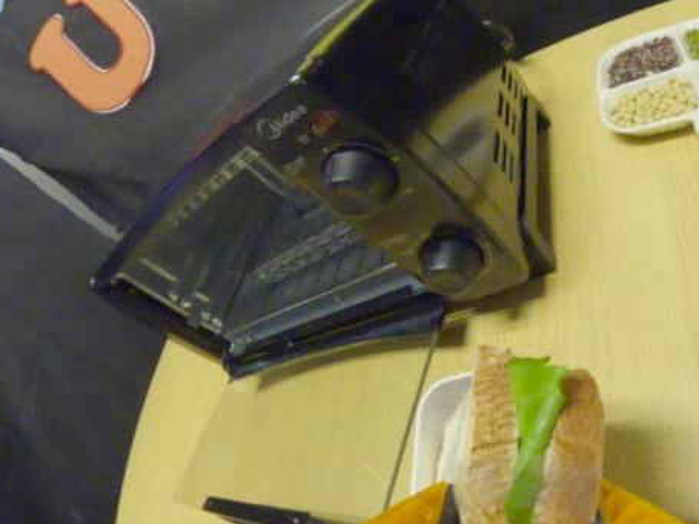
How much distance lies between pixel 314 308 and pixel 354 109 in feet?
0.76

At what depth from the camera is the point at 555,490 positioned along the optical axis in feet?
0.34

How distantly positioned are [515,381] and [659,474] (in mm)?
111

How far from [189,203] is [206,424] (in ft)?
1.17

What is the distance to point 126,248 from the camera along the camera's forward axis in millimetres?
379

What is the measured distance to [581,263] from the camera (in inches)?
10.62

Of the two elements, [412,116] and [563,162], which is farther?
[563,162]

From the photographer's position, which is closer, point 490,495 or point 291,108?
point 490,495

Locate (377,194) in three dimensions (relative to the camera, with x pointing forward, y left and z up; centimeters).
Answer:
(23.7, -1.2, 3.7)

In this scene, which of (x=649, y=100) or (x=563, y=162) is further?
(x=563, y=162)

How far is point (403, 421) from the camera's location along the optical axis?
302 mm

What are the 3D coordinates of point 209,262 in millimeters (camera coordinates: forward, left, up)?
(503, 148, 2)

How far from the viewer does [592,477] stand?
0.10 m

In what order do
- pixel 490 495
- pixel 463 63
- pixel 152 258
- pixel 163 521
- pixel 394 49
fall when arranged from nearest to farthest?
pixel 490 495 < pixel 394 49 < pixel 463 63 < pixel 152 258 < pixel 163 521

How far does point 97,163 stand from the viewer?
1029mm

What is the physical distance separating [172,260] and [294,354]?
0.17 meters

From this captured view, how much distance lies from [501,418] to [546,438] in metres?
0.01

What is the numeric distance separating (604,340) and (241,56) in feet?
2.35

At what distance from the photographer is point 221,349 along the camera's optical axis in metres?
0.48

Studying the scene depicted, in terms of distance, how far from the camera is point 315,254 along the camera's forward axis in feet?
1.62

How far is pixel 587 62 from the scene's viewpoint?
15.87 inches

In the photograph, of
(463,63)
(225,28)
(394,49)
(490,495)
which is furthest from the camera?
(225,28)

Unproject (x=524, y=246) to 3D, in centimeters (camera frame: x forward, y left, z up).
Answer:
(27.2, -10.0, 1.1)
